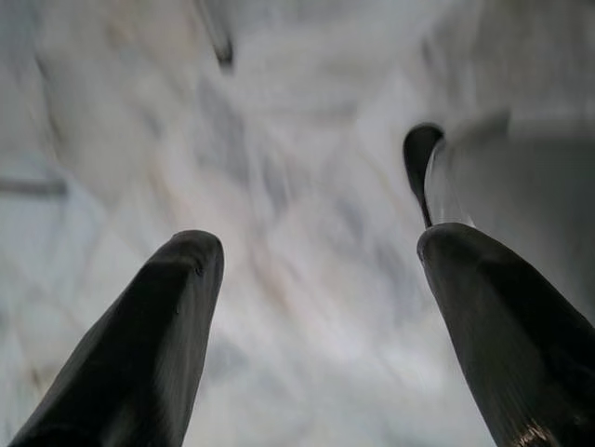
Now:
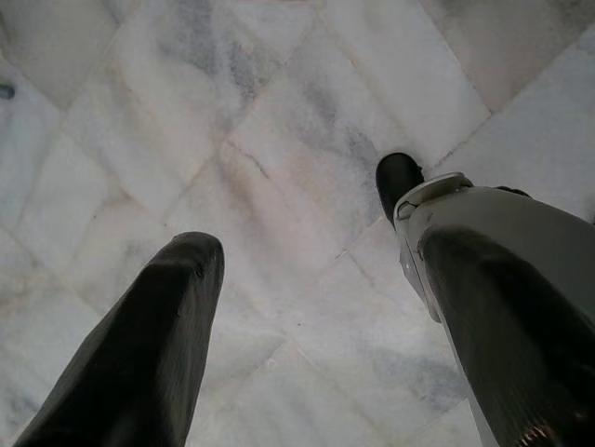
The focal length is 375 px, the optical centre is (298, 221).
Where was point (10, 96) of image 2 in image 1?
[62, 193]
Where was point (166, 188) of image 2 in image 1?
hidden
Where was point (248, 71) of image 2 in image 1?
[280, 182]
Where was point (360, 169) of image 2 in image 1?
[386, 275]
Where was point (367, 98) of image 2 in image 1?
[394, 212]
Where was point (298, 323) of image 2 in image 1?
[329, 409]
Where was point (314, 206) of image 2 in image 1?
[343, 307]
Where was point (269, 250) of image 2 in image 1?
[301, 343]
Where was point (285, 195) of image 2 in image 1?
[316, 295]
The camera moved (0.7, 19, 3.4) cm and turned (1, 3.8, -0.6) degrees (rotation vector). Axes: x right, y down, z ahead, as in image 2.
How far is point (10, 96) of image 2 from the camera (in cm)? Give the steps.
Same point in image 1: (62, 193)
Lens distortion: small
With the camera's turn undone = (62, 193) rotated by (-1, -3.8, 0.6) degrees = (26, 196)
Shift in y = 196 - 96 = 100 px
Pixels from centre = 196 - 221 = -25 px
Depth = (focal length · move down - pixels from centre · move ahead) / shift = (375 · 19 - (-25) · 3.4) / 100 = (7125 - (-85)) / 100 = 7210 / 100 = 72.1 cm
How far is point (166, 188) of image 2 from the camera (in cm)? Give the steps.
Same point in image 1: hidden, so can't triangulate
Estimated depth ≈ 67.6 cm
